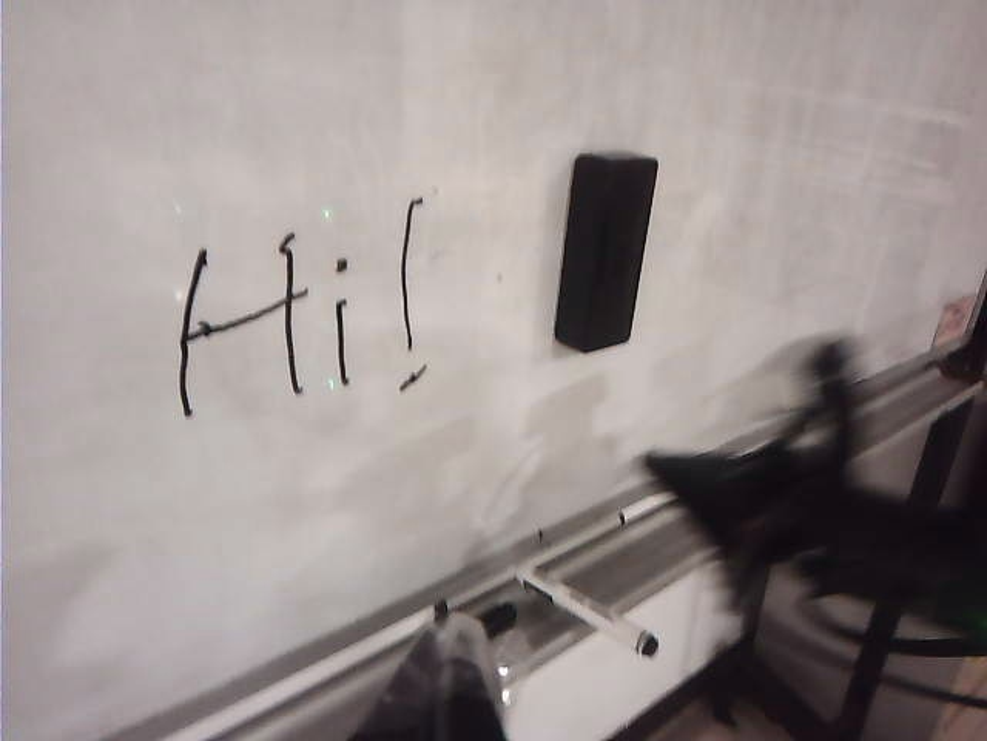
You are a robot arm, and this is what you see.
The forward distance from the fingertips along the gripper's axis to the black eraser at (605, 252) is 35cm.
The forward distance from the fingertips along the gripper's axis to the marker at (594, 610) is 29cm.
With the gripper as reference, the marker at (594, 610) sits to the right.
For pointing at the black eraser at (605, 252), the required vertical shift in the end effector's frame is down.
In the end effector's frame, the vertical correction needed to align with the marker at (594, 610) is 31cm down.
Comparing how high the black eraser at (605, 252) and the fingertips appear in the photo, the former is higher.
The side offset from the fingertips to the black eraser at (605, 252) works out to 7cm to the right.
